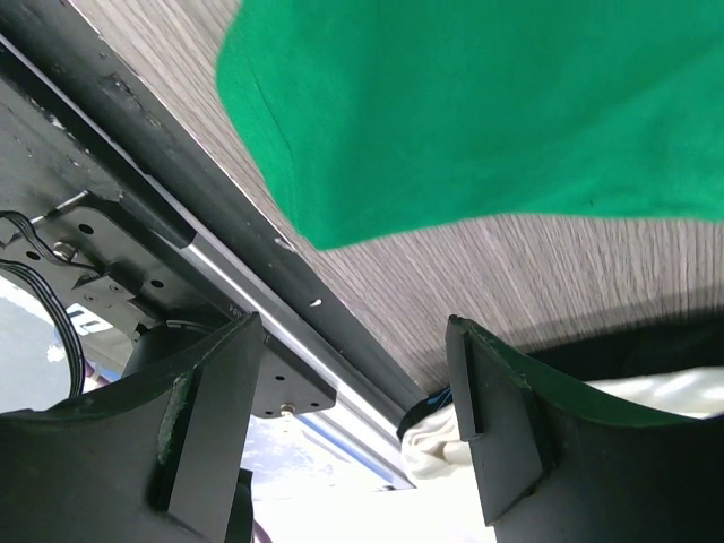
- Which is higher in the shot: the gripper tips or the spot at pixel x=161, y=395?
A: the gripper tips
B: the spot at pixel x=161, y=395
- A: the gripper tips
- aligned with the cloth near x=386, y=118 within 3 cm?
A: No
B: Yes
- A: No
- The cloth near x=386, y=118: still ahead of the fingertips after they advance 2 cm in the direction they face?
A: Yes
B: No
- A: Yes
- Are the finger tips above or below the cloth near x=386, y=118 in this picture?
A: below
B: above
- A: below
